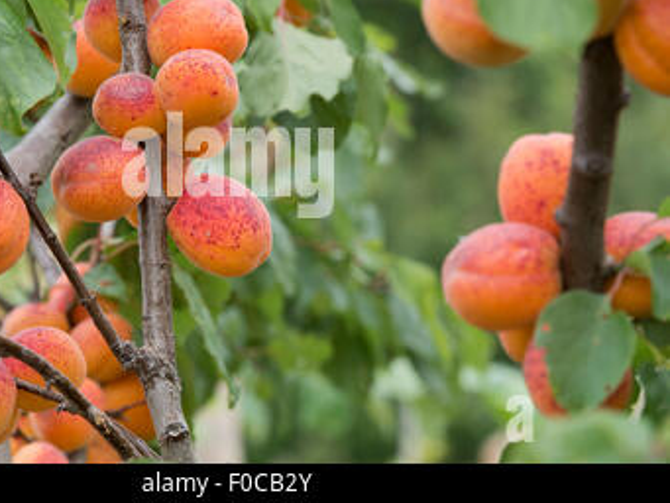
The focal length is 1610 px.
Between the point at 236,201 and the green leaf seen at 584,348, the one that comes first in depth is the green leaf seen at 584,348.
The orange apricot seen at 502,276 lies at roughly 64.2 cm from the camera.
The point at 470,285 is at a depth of 65.8 cm.
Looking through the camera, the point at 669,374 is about 66.7 cm away.
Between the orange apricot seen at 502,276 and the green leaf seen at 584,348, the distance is 5.4 cm.
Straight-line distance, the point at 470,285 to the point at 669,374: 9.2 cm.
